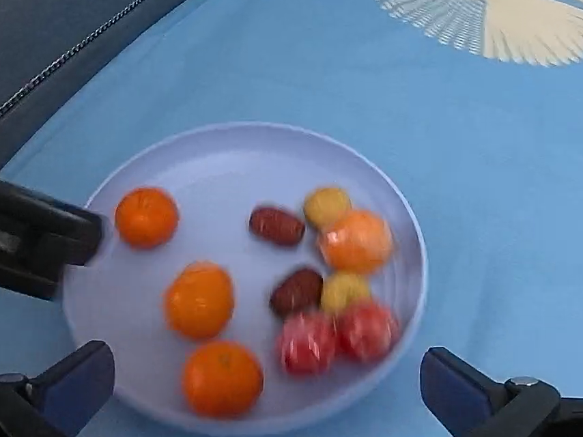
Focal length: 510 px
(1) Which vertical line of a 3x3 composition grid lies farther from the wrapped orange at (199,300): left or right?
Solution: right
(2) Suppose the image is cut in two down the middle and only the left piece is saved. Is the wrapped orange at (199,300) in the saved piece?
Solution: yes
